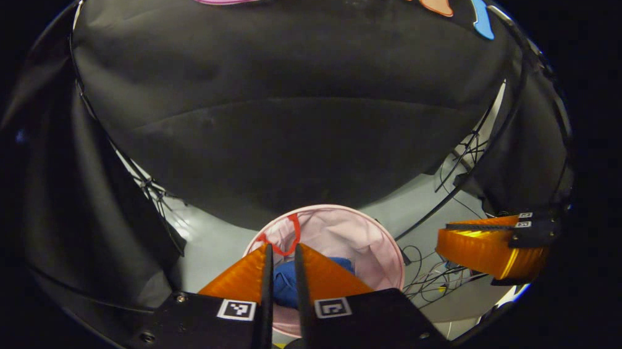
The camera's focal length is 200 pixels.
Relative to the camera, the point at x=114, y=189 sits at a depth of 14.3 in.
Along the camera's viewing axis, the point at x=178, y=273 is 26.2 in out.
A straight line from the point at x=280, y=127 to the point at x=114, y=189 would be 21.4 in long.
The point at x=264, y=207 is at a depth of 26.9 in.
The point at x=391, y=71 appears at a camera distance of 15.9 in.
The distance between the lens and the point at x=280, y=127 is 18.5 in.
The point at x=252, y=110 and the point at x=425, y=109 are 19.3 in apart.
